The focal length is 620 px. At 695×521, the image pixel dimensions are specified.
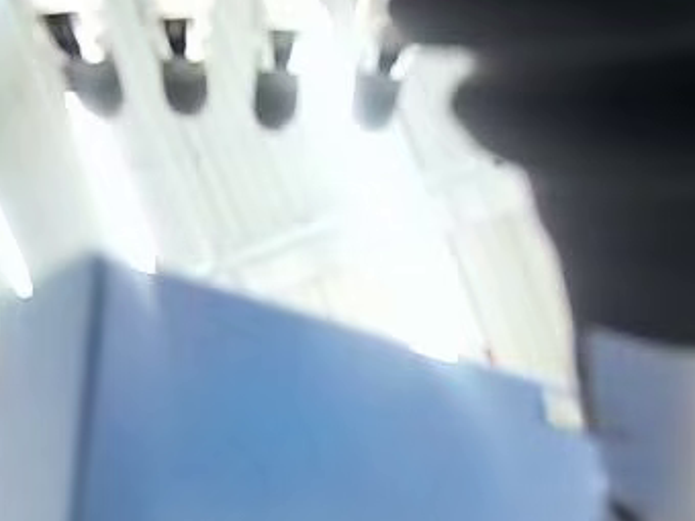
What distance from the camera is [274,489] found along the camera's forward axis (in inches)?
7.00

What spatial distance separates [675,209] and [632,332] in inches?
0.92

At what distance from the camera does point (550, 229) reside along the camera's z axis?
0.320 ft

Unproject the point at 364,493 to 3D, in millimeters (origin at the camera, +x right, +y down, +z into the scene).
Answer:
(5, 74, 198)

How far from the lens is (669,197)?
0.083m

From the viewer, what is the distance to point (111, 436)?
0.494 ft

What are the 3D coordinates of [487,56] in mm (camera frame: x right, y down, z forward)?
(17, -25, 79)

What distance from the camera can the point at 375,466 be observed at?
0.666ft

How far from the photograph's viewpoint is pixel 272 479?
0.178m

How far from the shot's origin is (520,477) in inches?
9.65

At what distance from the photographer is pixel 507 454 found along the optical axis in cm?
24.3

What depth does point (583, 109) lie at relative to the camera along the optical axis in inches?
3.09

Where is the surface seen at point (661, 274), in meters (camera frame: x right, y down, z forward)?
(0.043, 0.002, 0.091)

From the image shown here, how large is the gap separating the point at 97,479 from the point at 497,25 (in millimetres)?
134

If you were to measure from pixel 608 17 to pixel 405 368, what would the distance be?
0.547ft
